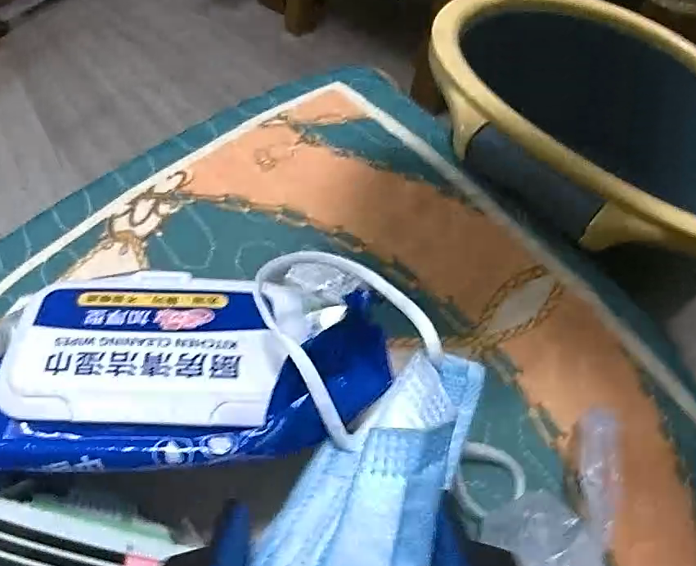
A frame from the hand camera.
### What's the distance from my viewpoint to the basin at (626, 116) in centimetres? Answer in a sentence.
Along the camera's viewing axis, the basin at (626, 116) is 37.7 centimeters out.

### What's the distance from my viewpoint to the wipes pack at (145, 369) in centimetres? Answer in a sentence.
Along the camera's viewing axis, the wipes pack at (145, 369) is 13.1 centimeters out.

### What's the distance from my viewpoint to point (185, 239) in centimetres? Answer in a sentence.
Along the camera's viewing axis, point (185, 239) is 21.7 centimeters out.

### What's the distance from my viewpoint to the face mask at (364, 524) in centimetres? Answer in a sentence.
Along the camera's viewing axis, the face mask at (364, 524) is 10.1 centimeters out.

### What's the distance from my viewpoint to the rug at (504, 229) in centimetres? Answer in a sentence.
Along the camera's viewing axis, the rug at (504, 229) is 21.6 centimeters out.

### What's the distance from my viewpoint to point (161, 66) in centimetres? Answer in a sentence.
Along the camera's viewing axis, point (161, 66) is 73.4 centimeters out.

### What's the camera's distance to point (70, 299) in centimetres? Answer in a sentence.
From the lens, point (70, 299) is about 14.8 centimeters away.

